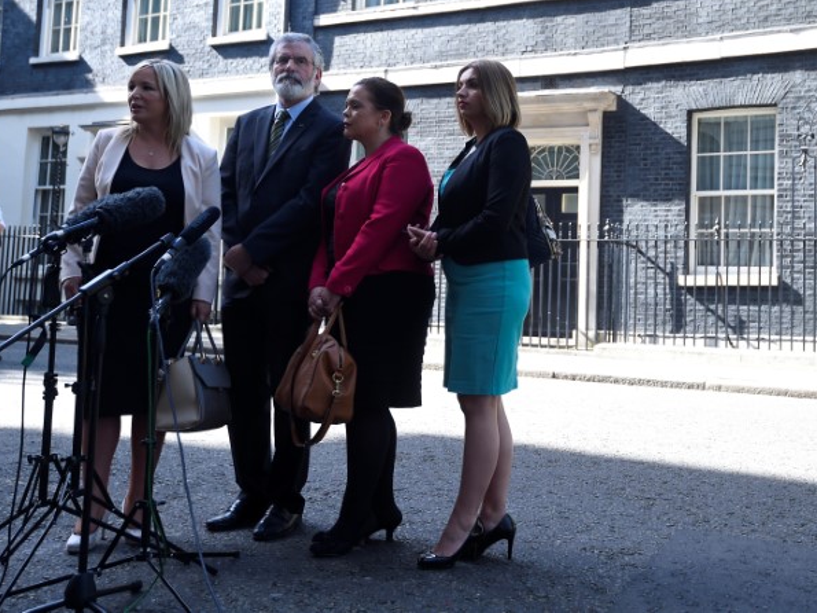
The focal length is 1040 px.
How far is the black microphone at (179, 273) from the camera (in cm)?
318.4
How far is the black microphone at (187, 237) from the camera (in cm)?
317.0
